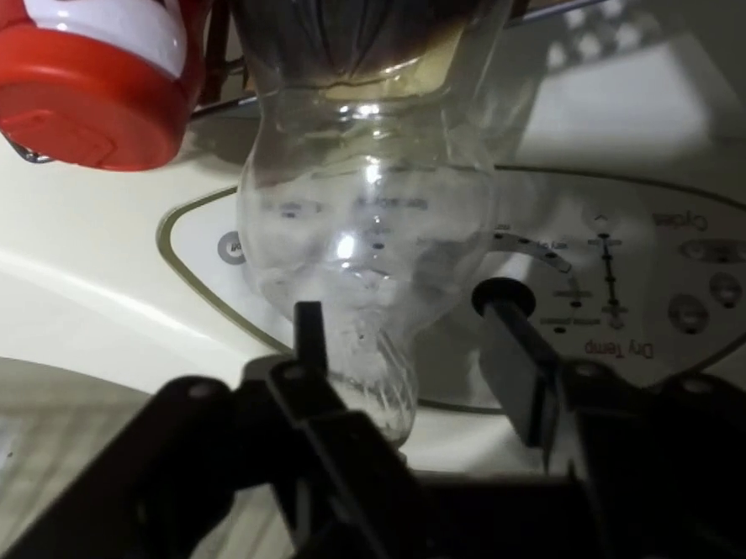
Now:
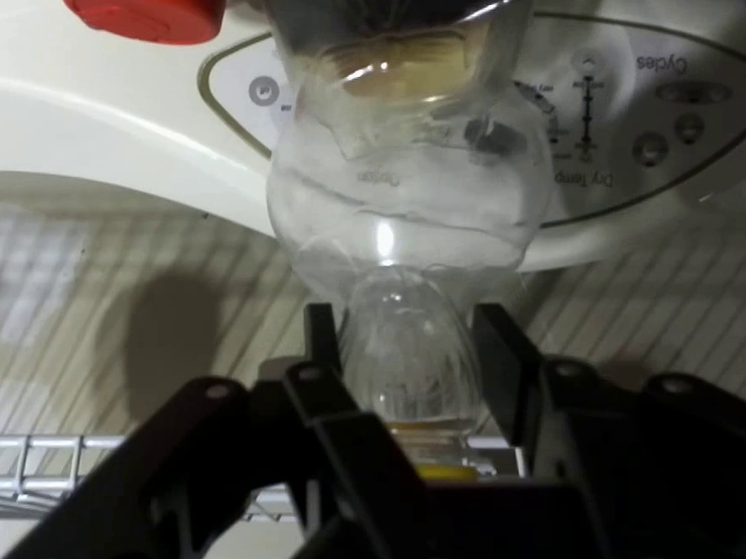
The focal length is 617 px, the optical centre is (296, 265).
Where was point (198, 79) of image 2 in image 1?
[157, 235]
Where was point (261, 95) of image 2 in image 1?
[233, 252]
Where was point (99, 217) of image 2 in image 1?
[35, 412]
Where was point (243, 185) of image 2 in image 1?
[209, 361]
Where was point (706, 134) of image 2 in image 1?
[745, 296]
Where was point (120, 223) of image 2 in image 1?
[59, 419]
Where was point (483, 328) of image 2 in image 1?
on the gripper
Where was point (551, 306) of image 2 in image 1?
hidden
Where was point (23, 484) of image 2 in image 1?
out of view
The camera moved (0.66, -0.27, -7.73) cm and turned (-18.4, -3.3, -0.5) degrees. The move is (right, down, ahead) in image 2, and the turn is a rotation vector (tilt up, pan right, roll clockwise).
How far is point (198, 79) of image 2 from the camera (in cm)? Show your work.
In image 1: (157, 235)
Lens distortion: small
Corrected for the turn = (157, 235) rotated by (18.4, 3.3, 0.5) degrees = (187, 26)
Parallax in y = 26 - 79 = -53 px
Pixels from centre = 26 - 265 = -239 px
Depth = (focal length · move down - pixels from centre · move ahead) / parallax = (617 · (-0.27) - (-239) · (-7.73)) / (-53) = (-166.59 - 1847.47) / (-53) = -2014.06 / (-53) = 38.0 cm
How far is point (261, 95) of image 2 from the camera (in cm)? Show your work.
In image 1: (233, 252)
Lens distortion: small
Corrected for the turn = (233, 252) rotated by (18.4, 3.3, 0.5) degrees = (267, 45)
Parallax in y = 45 - 95 = -50 px
Pixels from centre = 45 - 265 = -220 px
Depth = (focal length · move down - pixels from centre · move ahead) / parallax = (617 · (-0.27) - (-220) · (-7.73)) / (-50) = (-166.59 - 1700.6) / (-50) = -1867.19 / (-50) = 37.3 cm
